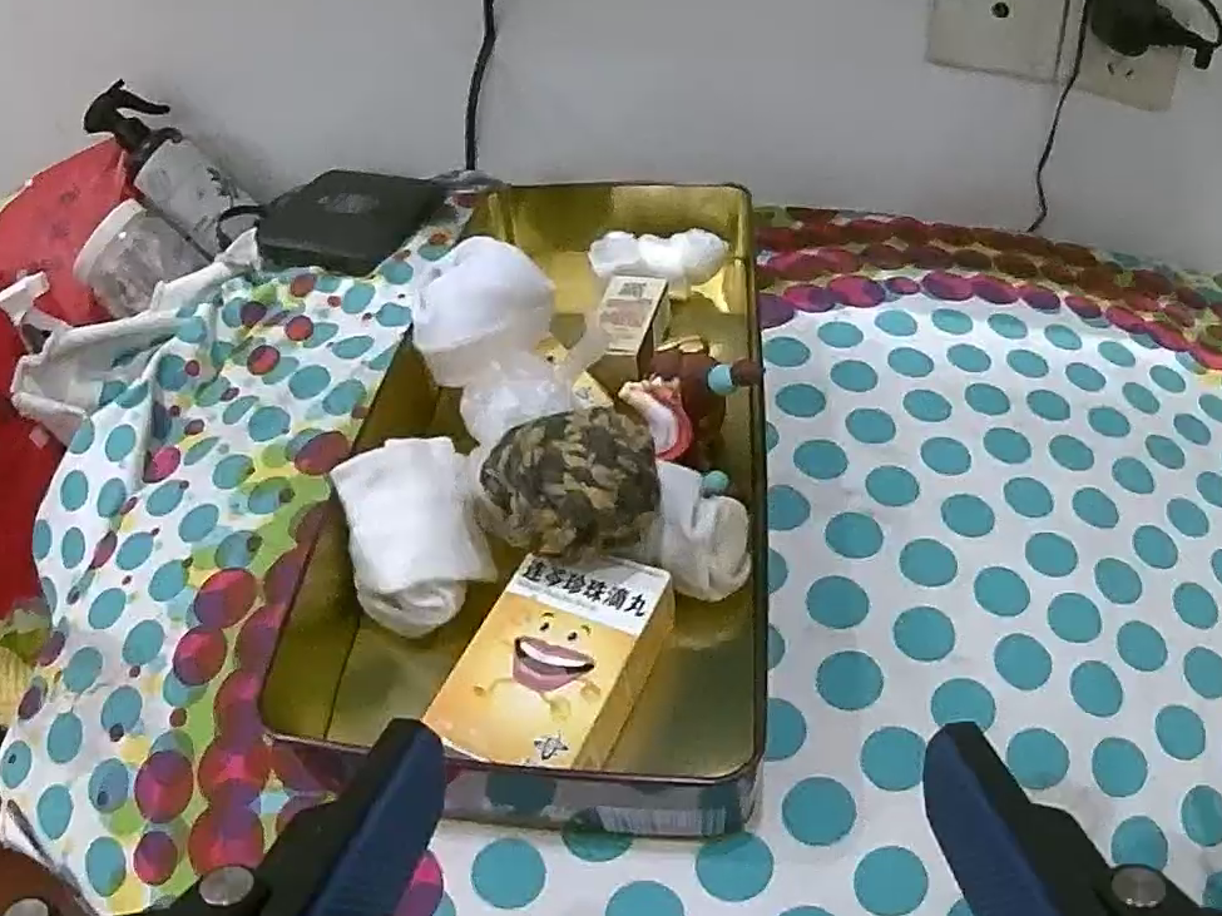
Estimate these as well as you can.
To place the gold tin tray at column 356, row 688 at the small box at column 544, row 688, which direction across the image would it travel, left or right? Right
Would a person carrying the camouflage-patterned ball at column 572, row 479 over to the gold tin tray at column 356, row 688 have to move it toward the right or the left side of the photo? Left
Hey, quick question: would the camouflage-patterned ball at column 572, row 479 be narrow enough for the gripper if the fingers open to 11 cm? Yep
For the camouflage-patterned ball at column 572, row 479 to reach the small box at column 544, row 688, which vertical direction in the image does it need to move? Down
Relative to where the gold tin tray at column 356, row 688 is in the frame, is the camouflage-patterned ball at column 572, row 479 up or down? Up
